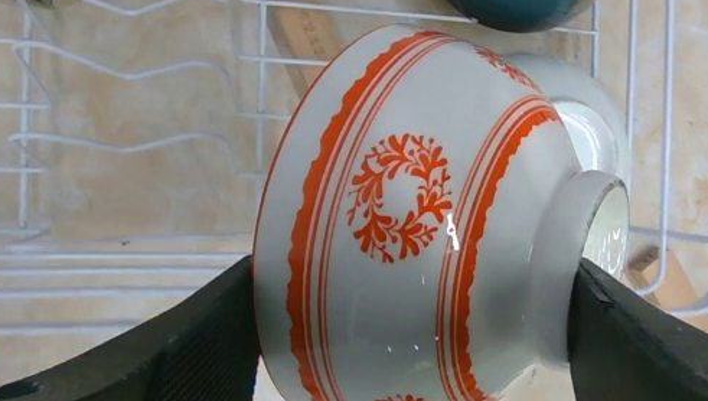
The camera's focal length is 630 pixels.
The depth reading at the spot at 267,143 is 35.2 centimetres.
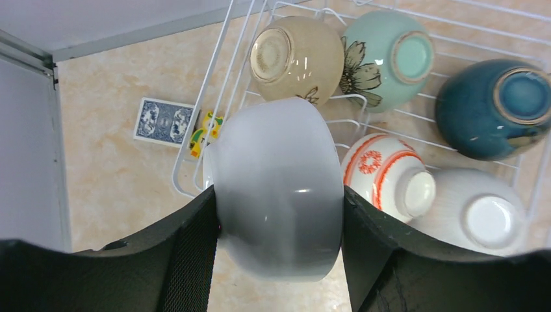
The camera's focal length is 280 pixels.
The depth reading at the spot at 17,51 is 44.3 centimetres.
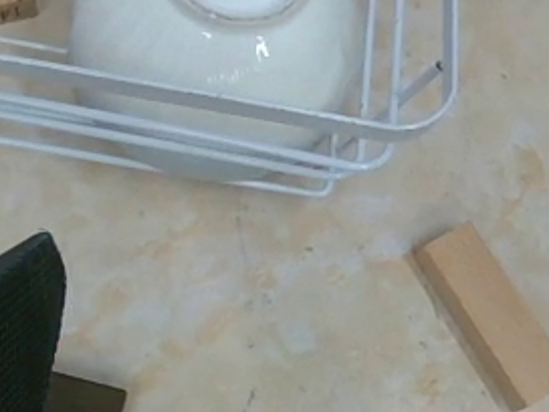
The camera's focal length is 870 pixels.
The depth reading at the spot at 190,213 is 36.5 centimetres.
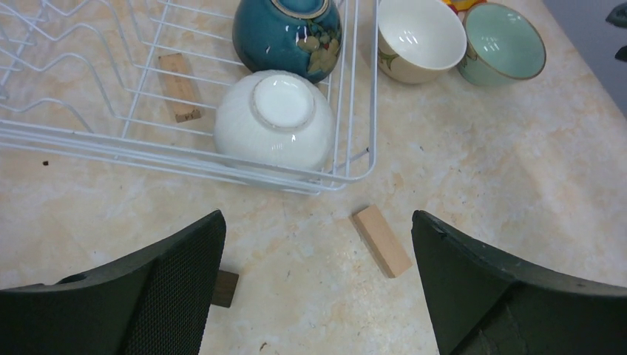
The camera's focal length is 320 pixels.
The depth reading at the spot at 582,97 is 49.8 centimetres.
